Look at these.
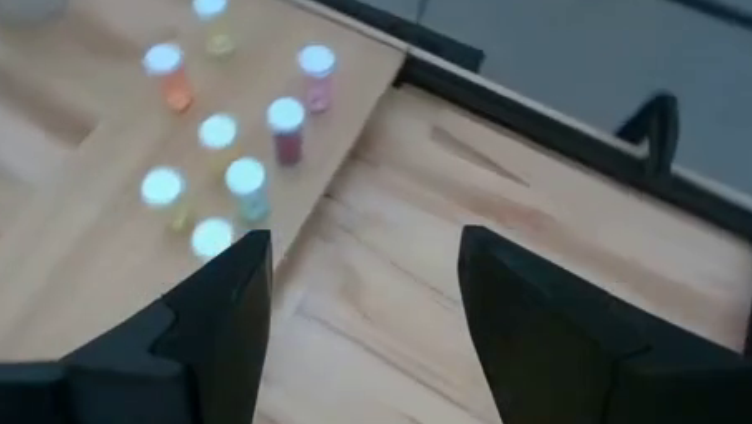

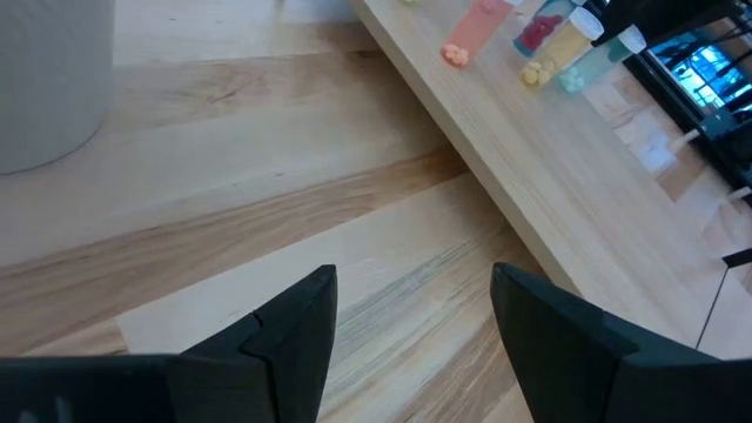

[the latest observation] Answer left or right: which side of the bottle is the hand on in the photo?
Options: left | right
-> left
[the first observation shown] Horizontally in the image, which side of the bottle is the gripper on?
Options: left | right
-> right
